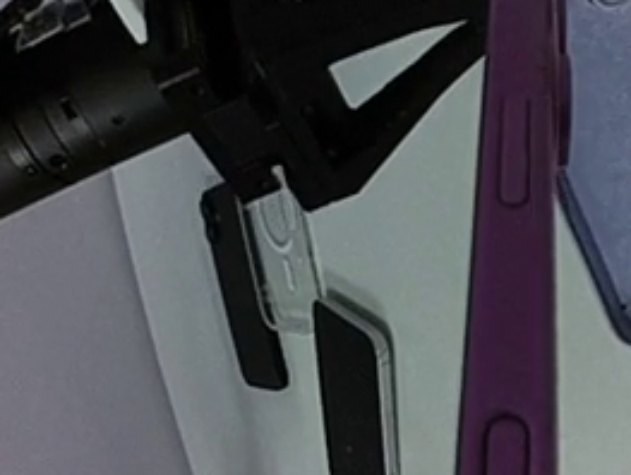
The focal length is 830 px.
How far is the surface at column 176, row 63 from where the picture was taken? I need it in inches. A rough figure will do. 8 in
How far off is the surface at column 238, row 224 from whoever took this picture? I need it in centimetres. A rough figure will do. 57 cm
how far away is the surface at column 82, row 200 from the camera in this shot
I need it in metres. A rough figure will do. 0.88 m
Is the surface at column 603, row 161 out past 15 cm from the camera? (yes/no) Yes
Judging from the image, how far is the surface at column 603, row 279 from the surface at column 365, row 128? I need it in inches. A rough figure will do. 4 in
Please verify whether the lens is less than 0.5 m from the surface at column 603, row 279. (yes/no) Yes
